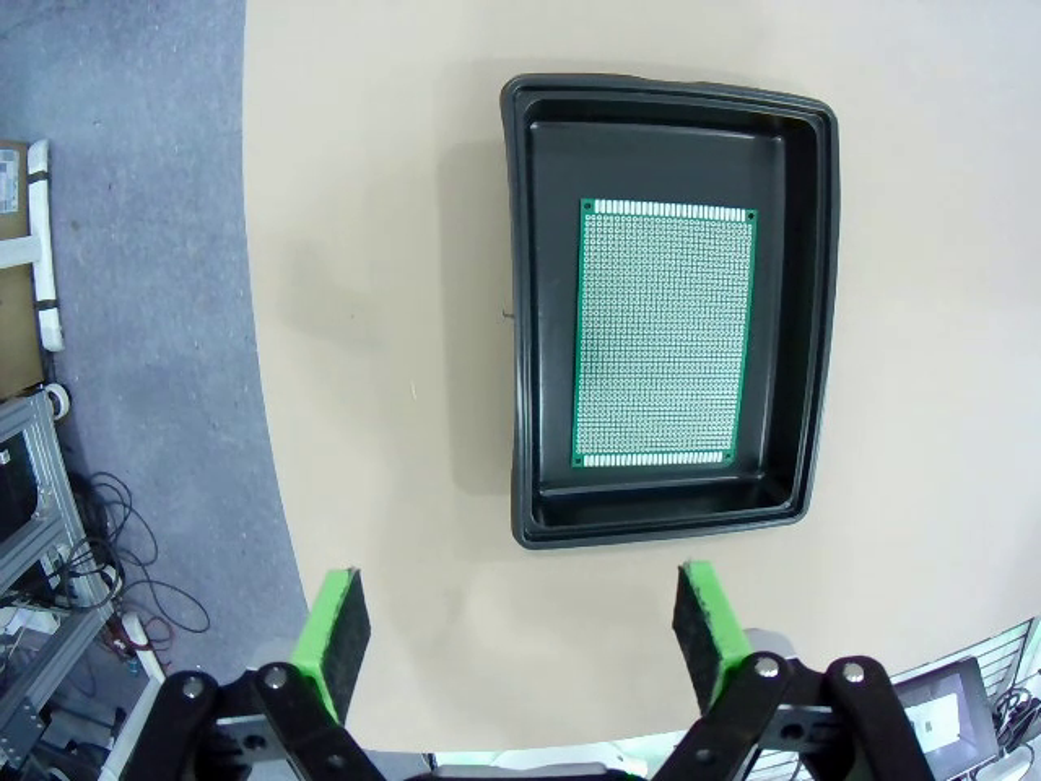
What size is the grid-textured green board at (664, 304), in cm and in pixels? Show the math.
True size ~ 11.9 cm
Opposite edges: (660, 464), (668, 203)
Apparent size = sqrt((668 - 660)**2 + (464 - 203)**2) = 261 px
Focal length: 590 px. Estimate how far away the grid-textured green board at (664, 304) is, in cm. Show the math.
Distance = focal length * true size / apparent size = 590 * 11.9 / 261 = 26.9 cm
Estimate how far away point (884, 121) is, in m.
0.227
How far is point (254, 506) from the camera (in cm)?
119.8
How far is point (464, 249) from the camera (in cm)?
23.7
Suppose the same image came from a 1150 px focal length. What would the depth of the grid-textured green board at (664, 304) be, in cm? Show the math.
Distance = focal length * true size / apparent size = 1150 * 11.9 / 261 = 52.4 cm
